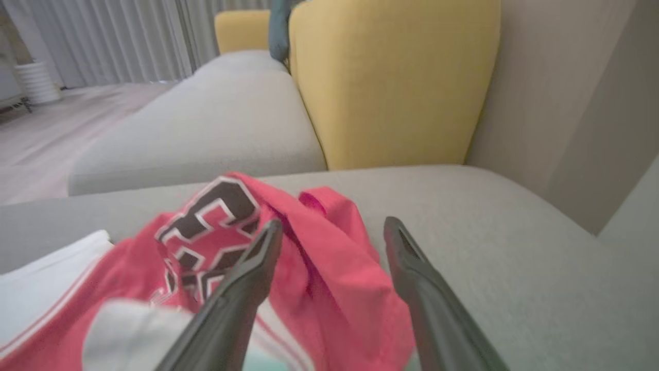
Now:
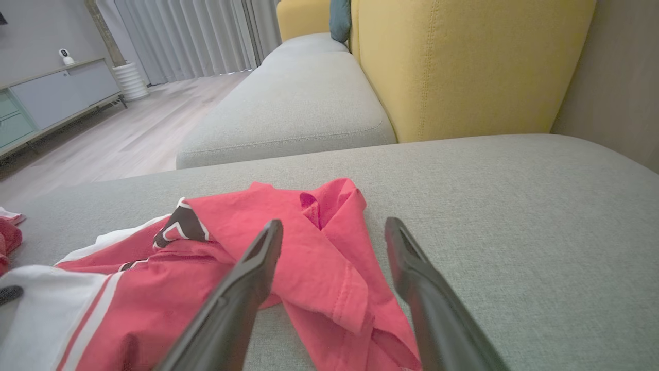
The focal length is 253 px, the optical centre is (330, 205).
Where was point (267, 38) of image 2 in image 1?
[205, 48]
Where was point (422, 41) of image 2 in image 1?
[345, 70]
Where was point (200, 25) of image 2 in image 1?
[128, 28]
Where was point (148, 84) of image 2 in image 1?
[62, 87]
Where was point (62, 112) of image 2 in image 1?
out of view
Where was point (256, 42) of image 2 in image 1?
[193, 51]
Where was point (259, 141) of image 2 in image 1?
[172, 164]
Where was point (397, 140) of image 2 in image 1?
[327, 166]
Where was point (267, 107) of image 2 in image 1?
[186, 125]
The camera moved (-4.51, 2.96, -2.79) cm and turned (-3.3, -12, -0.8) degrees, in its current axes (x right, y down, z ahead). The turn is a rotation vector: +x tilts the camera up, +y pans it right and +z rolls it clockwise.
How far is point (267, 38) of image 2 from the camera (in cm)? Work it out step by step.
Match in image 1: (205, 48)
Lens distortion: small
With the camera's turn undone = (205, 48) rotated by (3.3, 12, 0.8) degrees = (264, 39)
Parallax in x = 264 - 267 = -3 px, too small to triangulate
Depth by eye ~ 320.5 cm
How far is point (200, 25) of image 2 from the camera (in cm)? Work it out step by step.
Match in image 1: (128, 28)
Lens distortion: too large to triangulate
Depth by eye ~ 307.5 cm
